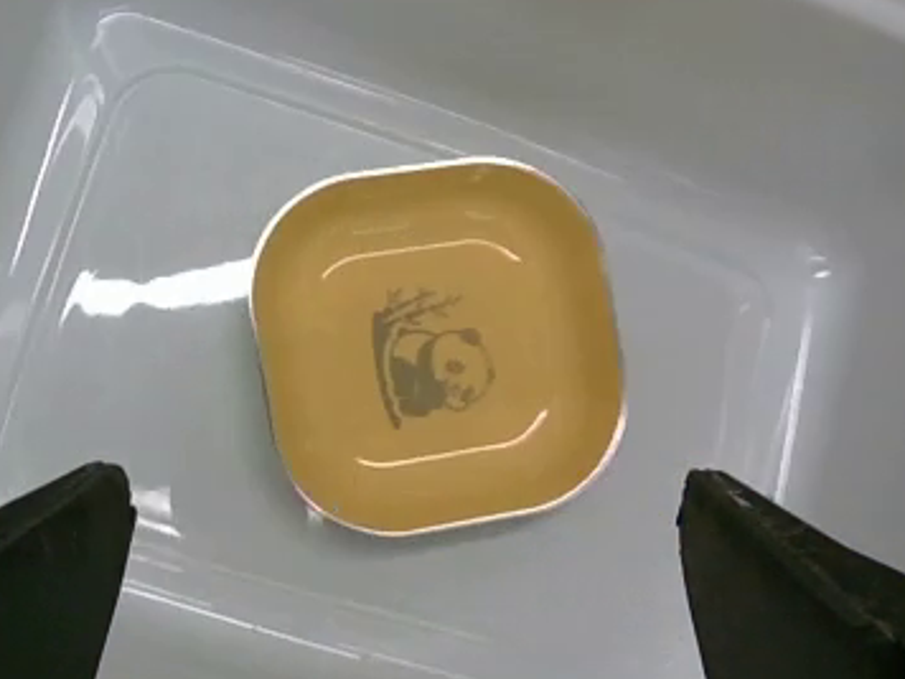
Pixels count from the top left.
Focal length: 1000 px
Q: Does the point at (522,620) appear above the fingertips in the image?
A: No.
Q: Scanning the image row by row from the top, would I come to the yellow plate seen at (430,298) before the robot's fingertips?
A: Yes.
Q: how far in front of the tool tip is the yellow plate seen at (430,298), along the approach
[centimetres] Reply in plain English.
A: For the fingertips to be even with the yellow plate seen at (430,298), the arm must advance 21 cm.
